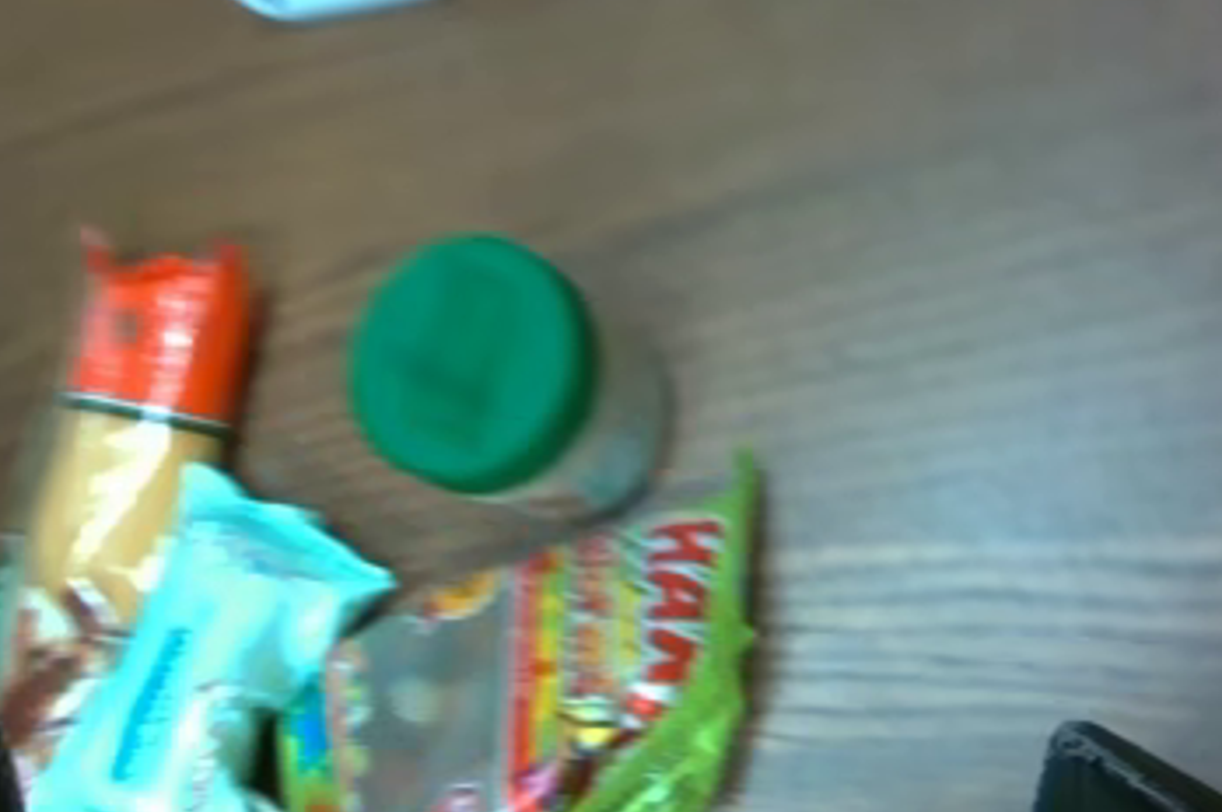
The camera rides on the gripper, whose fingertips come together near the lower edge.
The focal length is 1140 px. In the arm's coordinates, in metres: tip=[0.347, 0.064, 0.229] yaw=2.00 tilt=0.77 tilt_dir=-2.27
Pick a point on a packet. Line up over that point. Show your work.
Packet: at (509, 726)
Where the gripper would land: (858, 703)
Offset right in the picture ≈ -0.077 m
Offset up in the picture ≈ -0.005 m
Picture right, in the arm's axes = (cos(yaw), sin(yaw)) = (cos(2.00), sin(2.00)) = (-0.416, 0.909)
Picture up, in the arm's axes = (-sin(yaw), cos(yaw)) = (-0.909, -0.416)
Move = offset right × picture right + offset up × picture up = -0.077 × (-0.416, 0.909) + (-0.005) × (-0.909, -0.416) = (0.037, -0.068) m
Goal = tip + move = (0.347, 0.064) + (0.037, -0.068) = (0.384, -0.004) m
Distance to move = √(0.037² + (-0.068)²) = 0.077 m
Lined up before moving (within 0.02 m)? 0.077 ≥ 0.02, so no
